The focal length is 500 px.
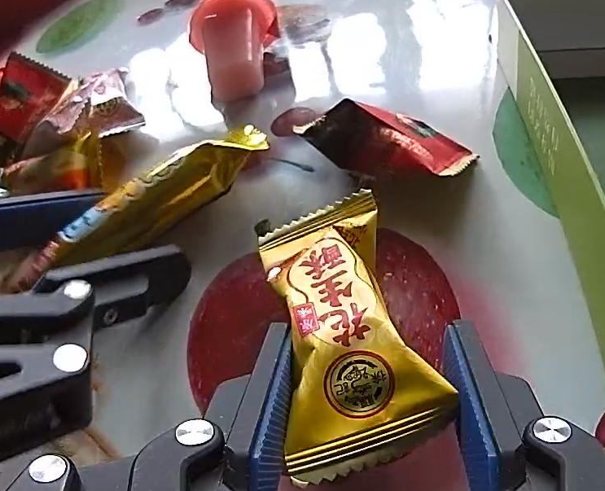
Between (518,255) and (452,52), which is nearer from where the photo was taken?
(518,255)

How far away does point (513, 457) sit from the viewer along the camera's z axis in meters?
0.072

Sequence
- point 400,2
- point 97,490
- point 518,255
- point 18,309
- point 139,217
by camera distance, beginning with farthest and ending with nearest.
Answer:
point 400,2, point 139,217, point 518,255, point 18,309, point 97,490

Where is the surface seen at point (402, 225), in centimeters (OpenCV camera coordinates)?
(3.2, -0.6, 16.0)

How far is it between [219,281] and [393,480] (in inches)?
3.32

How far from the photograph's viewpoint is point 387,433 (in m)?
0.097

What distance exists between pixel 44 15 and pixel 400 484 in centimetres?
47.7

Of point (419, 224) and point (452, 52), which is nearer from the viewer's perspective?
point (419, 224)

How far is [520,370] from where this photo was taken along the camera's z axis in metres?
0.122

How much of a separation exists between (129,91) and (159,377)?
0.565 feet

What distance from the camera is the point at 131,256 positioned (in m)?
0.145

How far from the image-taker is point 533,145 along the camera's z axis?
0.535 ft

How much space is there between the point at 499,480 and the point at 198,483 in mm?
48

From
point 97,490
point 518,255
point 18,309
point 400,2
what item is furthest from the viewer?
point 400,2

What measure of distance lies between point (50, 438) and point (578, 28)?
0.802ft

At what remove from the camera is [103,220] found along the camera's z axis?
0.515ft

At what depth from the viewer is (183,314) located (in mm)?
159

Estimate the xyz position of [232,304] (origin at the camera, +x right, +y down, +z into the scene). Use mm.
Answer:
(-22, 19, 157)

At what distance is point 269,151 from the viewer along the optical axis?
197mm

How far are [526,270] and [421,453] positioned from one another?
63mm

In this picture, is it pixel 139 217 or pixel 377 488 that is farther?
pixel 139 217

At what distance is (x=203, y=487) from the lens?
0.243 ft

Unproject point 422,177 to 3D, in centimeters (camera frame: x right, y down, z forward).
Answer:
(4.2, -2.4, 17.1)
